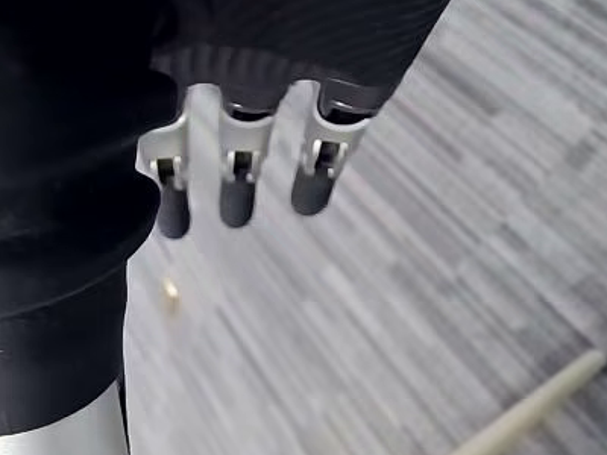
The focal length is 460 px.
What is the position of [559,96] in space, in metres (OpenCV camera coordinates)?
(0.330, -0.167, 0.697)

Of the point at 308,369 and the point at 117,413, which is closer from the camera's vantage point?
the point at 117,413

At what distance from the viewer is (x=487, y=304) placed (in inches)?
31.66

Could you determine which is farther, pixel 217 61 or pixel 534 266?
pixel 534 266

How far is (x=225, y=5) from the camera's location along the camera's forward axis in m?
0.060

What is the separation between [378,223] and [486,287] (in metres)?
0.234

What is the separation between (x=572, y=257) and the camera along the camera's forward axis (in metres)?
0.706

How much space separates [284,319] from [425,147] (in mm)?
601

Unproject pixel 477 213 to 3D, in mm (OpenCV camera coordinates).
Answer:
(273, -18, 800)

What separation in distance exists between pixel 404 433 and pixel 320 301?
1.128 ft

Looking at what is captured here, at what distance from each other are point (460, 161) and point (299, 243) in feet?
1.432

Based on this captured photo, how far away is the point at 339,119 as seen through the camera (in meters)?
0.121

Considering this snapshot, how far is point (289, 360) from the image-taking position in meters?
1.257

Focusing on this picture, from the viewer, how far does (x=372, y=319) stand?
994 millimetres

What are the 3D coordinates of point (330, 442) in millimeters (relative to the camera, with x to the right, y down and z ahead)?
(74, 572, 1184)

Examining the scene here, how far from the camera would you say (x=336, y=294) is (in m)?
1.066

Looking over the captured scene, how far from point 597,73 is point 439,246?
31.7 centimetres

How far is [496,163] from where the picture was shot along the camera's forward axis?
2.518ft

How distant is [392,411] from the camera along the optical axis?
0.992 m

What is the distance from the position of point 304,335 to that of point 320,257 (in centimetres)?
23.9

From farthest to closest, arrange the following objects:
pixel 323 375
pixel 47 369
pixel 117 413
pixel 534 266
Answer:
pixel 323 375 > pixel 534 266 > pixel 117 413 > pixel 47 369

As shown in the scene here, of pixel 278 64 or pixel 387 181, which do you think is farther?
pixel 387 181

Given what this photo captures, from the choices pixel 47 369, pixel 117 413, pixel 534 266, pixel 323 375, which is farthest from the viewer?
pixel 323 375
